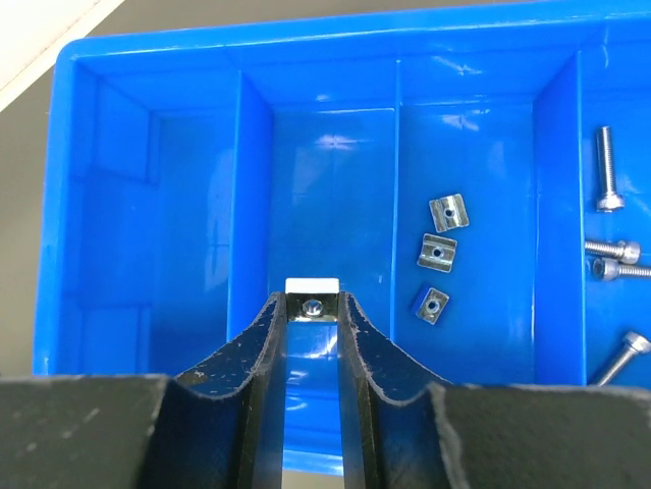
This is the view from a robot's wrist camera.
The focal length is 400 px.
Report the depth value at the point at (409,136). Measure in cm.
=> That's 24.8 cm.
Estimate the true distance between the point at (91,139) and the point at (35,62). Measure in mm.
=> Just about 222 mm.
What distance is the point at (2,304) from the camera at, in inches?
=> 11.6 in from the camera.
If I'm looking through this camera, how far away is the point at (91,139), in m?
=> It's about 0.215 m away.
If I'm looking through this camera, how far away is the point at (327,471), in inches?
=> It's about 6.5 in away.
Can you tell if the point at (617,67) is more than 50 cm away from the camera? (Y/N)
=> N
